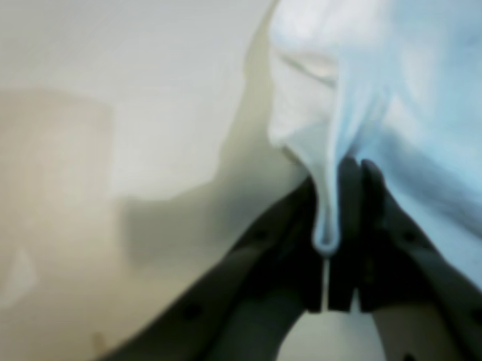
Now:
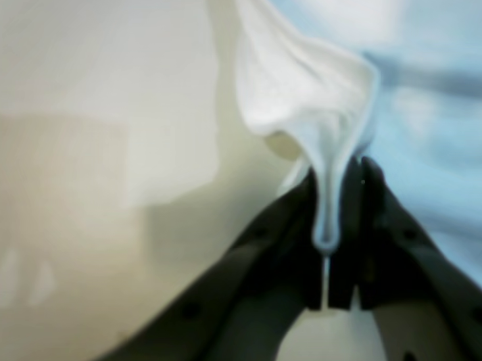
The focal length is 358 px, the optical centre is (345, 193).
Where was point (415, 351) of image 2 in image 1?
on the gripper
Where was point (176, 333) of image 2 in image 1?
on the gripper
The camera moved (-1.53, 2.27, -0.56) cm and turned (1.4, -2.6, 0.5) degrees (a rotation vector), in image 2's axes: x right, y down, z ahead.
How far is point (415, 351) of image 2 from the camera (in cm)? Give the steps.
In image 1: it moves with the camera, so can't triangulate
Depth ~ 7.5 cm
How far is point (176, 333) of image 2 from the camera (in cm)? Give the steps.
In image 1: it moves with the camera, so can't triangulate
Depth ~ 5.8 cm
